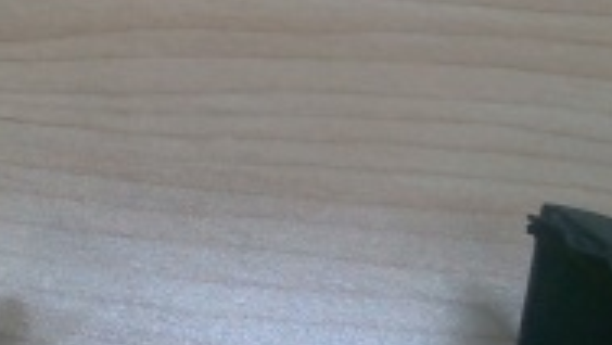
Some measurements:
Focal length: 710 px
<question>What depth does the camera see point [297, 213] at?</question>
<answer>11.7 centimeters.</answer>
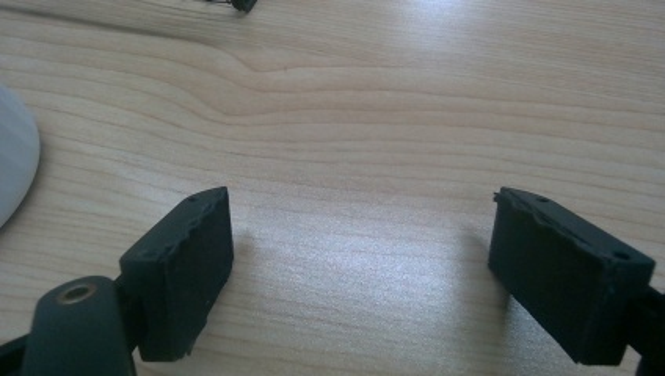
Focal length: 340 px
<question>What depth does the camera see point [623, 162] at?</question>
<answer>12.1 centimeters.</answer>
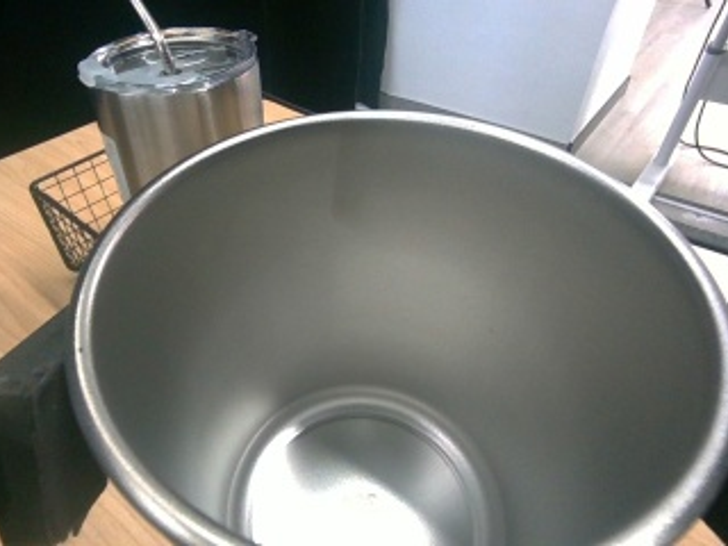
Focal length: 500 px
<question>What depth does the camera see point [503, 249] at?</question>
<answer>10.3 centimeters.</answer>
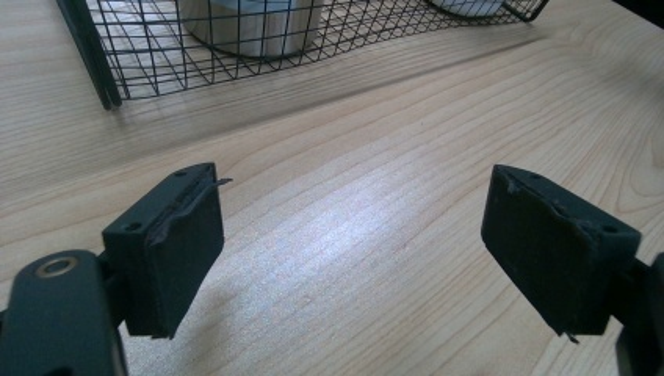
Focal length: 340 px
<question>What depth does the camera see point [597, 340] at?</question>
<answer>14.2 centimeters.</answer>
